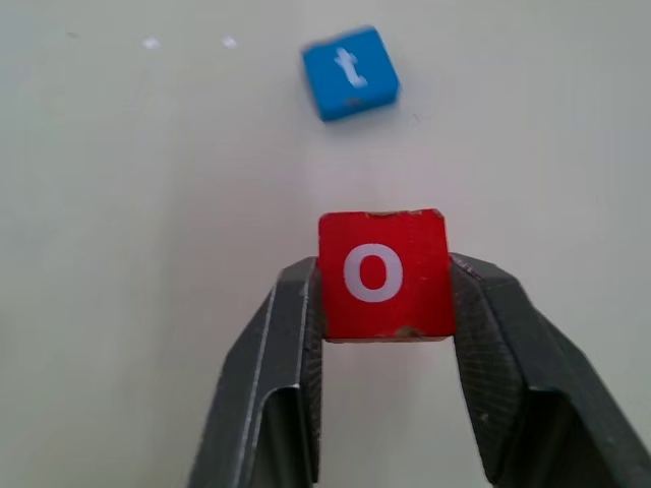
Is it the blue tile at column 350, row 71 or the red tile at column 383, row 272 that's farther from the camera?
blue tile
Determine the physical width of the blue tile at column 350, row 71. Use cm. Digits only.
3.2
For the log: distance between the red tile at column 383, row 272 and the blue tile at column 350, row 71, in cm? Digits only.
9.5
